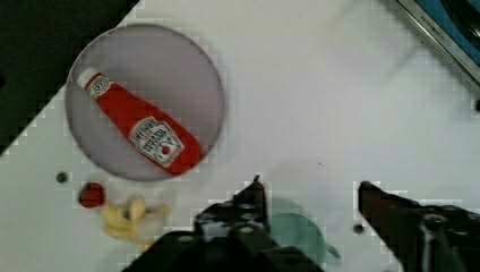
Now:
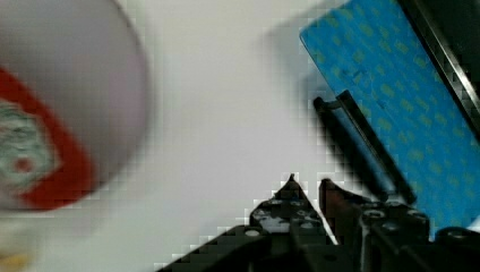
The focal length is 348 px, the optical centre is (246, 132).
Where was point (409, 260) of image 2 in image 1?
on the gripper
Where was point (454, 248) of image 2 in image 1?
on the gripper
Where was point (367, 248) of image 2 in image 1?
on the gripper
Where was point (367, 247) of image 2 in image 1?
on the gripper
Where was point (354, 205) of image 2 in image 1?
on the gripper
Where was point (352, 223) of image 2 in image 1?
on the gripper
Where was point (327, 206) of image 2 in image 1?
on the gripper
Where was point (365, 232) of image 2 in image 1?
on the gripper
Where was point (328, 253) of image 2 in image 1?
on the gripper
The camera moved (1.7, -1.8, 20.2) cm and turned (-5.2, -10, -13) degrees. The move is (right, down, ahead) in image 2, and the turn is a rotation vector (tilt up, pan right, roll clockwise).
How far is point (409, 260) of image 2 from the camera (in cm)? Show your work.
Match in image 1: it moves with the camera, so can't triangulate
Estimated depth ≈ 8.6 cm
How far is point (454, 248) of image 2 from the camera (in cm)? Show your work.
Match in image 1: it moves with the camera, so can't triangulate
Estimated depth ≈ 10.1 cm
